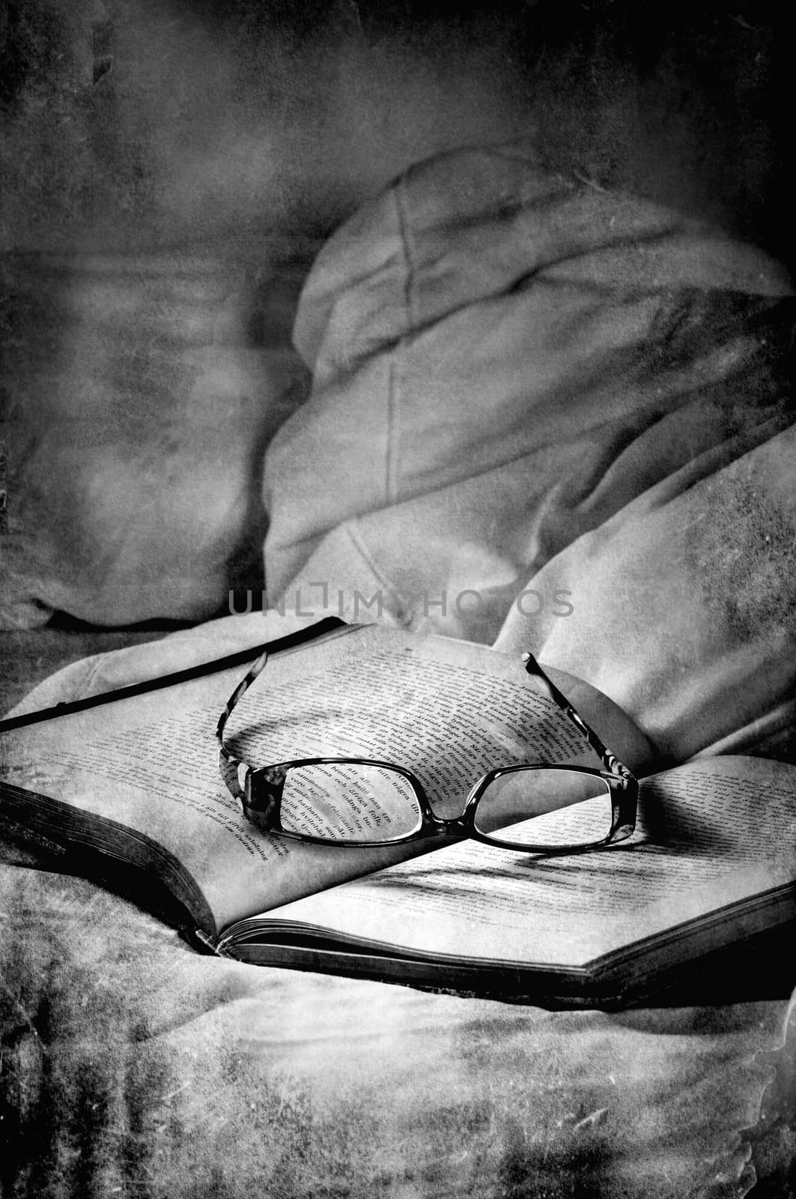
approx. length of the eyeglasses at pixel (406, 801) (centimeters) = 13.5
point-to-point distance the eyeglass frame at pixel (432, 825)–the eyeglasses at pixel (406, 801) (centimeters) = 1.5
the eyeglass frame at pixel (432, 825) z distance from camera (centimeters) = 46.9
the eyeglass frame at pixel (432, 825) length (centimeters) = 13.4
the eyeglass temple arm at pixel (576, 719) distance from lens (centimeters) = 51.6
